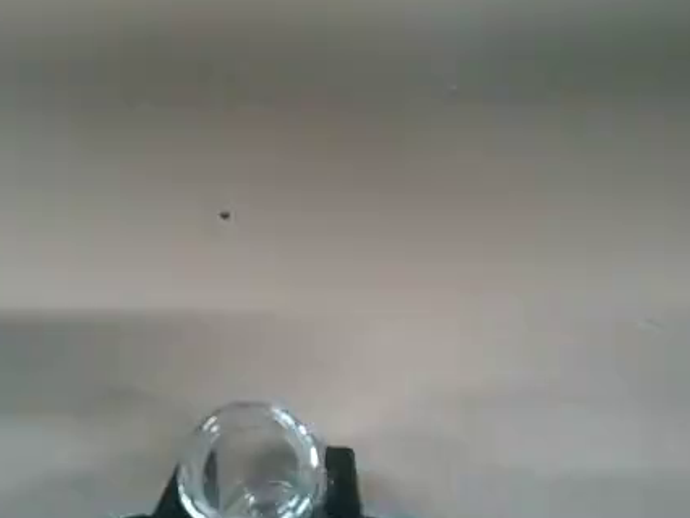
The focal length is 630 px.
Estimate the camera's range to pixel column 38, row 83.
approx. 0.240m
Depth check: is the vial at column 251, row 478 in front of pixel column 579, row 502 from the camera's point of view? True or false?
true
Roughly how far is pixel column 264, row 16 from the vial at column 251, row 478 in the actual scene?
approx. 0.195m
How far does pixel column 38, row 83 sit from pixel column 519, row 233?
approx. 0.190m
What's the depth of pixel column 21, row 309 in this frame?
approx. 0.195m
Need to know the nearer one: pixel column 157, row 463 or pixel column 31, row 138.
pixel column 157, row 463
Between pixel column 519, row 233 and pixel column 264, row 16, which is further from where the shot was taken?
pixel column 264, row 16
